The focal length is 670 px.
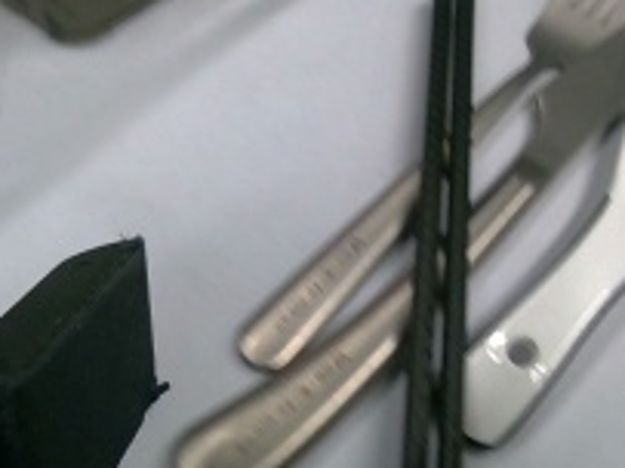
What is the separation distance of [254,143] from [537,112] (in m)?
0.081

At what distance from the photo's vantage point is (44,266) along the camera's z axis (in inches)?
6.04

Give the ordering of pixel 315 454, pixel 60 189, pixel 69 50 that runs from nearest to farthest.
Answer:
pixel 315 454, pixel 60 189, pixel 69 50

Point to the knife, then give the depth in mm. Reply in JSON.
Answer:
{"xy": [330, 374], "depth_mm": 138}

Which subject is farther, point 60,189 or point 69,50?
point 69,50

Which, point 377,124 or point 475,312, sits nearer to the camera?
point 475,312

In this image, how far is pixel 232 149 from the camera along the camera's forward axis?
6.96 inches

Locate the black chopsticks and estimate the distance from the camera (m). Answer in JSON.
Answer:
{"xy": [438, 250], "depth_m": 0.152}

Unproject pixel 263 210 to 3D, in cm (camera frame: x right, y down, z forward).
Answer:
(-1.2, -0.6, 16.6)

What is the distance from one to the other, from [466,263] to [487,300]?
0.013 meters

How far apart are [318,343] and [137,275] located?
0.061m

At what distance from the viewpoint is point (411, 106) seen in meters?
0.190

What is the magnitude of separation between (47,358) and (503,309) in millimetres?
110

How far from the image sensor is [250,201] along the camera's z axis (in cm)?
16.7

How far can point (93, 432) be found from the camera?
0.078 metres

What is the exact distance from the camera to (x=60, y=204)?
0.163 meters

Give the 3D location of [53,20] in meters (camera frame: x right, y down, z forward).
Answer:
(-0.072, -0.060, 0.189)

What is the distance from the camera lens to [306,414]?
0.435 feet

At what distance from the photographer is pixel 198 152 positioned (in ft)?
0.576
